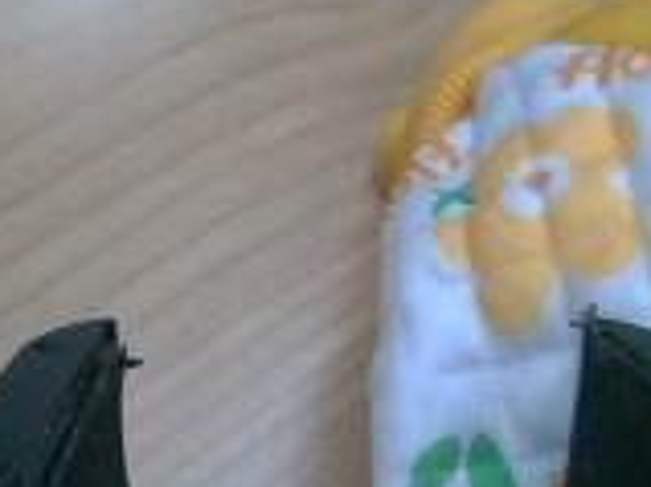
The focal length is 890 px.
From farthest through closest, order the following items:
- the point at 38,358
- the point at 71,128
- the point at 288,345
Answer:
the point at 71,128, the point at 288,345, the point at 38,358

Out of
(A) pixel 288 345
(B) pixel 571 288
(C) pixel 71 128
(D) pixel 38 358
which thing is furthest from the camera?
(C) pixel 71 128

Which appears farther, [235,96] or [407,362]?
[235,96]

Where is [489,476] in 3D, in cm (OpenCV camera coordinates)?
(1.8, 2.7, 10.0)

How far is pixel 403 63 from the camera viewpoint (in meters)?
0.205

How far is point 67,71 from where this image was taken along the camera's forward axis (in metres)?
0.187

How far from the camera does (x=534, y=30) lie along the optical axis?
0.513ft

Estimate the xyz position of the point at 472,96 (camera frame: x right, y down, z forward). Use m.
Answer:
(0.023, -0.023, 0.144)

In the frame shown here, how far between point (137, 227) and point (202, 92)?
0.123ft

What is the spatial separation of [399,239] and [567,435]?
0.036m

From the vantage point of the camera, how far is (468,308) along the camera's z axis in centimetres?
11.1

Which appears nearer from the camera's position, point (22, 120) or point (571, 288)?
point (571, 288)

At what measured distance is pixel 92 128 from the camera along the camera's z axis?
0.588 feet

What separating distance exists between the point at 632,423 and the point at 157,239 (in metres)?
0.107

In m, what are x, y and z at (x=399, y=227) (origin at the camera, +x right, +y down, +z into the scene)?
(0.010, -0.002, 0.126)

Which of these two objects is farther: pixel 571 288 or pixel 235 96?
pixel 235 96

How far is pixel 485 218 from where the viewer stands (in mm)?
117

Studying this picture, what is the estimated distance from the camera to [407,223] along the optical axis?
12.4cm

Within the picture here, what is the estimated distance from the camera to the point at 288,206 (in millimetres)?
176

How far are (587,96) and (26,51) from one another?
4.70 inches

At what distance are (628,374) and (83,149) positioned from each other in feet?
0.413

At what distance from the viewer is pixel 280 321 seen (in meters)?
0.161
